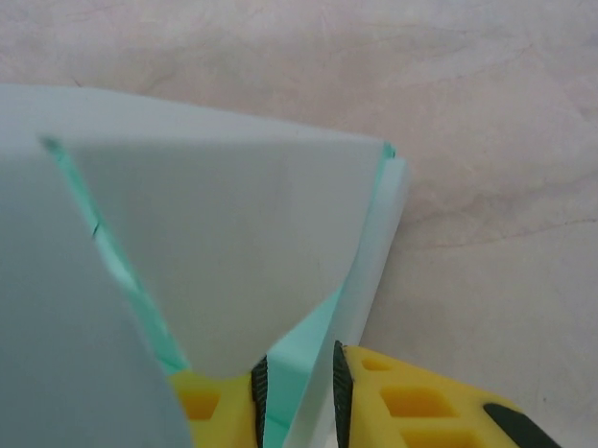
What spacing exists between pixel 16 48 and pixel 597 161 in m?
0.350

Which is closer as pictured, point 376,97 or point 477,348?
point 477,348

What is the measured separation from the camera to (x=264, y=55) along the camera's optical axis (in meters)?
0.201

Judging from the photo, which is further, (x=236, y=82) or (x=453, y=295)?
(x=236, y=82)

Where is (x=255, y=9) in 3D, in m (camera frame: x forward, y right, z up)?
(0.211, -0.024, 0.122)

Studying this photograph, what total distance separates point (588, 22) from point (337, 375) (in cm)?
18.1

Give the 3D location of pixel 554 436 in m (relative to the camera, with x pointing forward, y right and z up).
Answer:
(0.126, 0.085, -0.071)

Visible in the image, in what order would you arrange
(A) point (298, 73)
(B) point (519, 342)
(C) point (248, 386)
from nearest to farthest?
(C) point (248, 386)
(B) point (519, 342)
(A) point (298, 73)

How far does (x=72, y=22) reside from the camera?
253mm

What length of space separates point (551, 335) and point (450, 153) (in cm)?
7.9

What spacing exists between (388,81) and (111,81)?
6.51 inches

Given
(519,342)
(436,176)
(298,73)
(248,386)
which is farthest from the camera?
(298,73)

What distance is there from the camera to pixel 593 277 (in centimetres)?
13.5

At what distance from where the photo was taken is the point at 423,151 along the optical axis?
6.44 inches

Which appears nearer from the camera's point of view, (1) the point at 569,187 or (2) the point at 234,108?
(1) the point at 569,187

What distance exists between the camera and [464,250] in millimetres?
148

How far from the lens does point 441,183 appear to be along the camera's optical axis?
0.518 ft

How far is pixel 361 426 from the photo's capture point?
0.059 meters

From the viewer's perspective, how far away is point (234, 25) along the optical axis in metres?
0.212

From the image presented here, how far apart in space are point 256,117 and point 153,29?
0.108 meters

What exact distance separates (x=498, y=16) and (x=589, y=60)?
0.140ft

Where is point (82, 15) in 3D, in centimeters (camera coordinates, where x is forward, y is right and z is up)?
(25.2, -14.8, 14.2)

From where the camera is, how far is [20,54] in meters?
0.259
